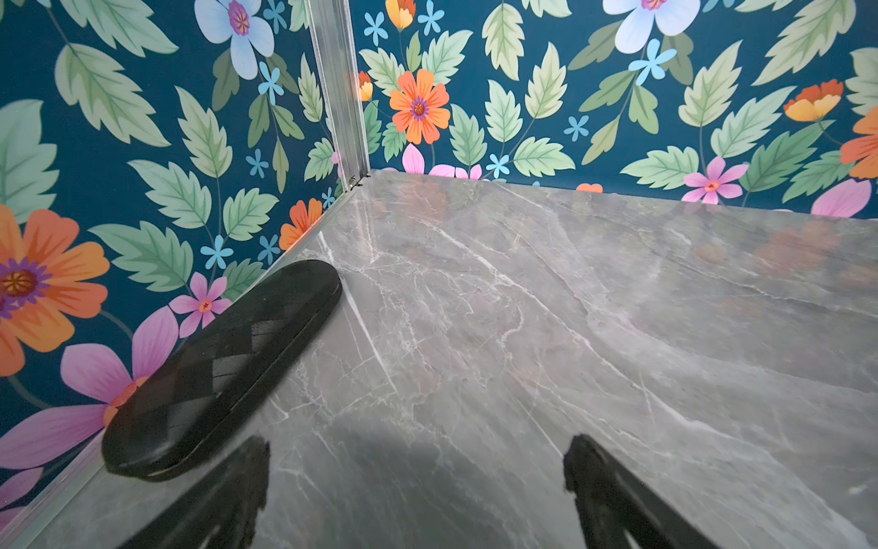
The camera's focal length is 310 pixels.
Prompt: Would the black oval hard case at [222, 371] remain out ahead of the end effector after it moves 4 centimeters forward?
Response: Yes

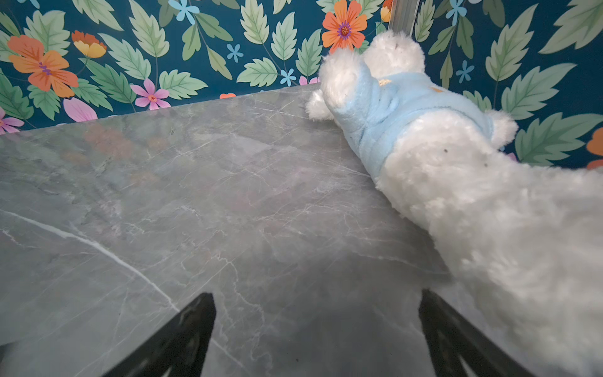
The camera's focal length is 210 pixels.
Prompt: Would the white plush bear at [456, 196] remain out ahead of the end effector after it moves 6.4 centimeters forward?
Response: No

